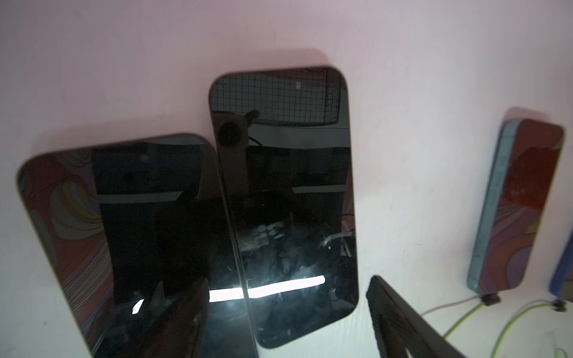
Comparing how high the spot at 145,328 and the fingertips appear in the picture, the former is lower.
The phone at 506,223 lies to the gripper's right.
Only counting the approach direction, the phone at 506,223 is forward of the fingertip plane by 0.077 meters.
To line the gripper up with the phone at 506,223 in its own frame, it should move 0.192 meters right and 0.026 meters down.
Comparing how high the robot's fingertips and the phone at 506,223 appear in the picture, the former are lower.
